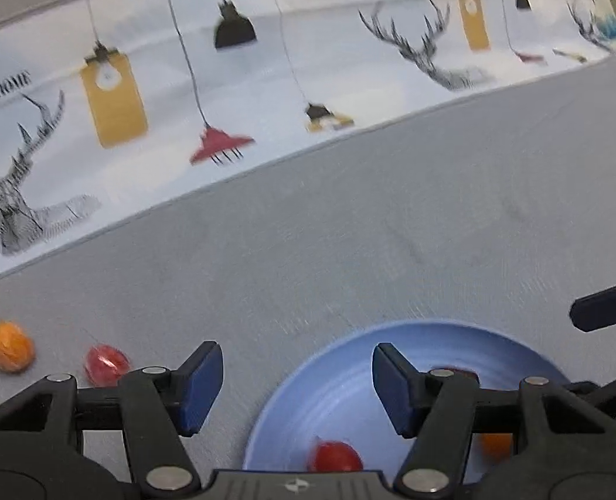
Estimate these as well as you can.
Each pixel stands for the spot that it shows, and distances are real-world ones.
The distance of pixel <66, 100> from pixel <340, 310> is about 39.2 centimetres.
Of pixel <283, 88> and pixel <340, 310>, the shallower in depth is pixel <340, 310>.
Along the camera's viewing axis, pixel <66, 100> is 43.1 centimetres out.
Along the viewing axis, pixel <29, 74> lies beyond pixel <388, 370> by 28.0 centimetres.
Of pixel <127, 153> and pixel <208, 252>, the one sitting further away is pixel <127, 153>.
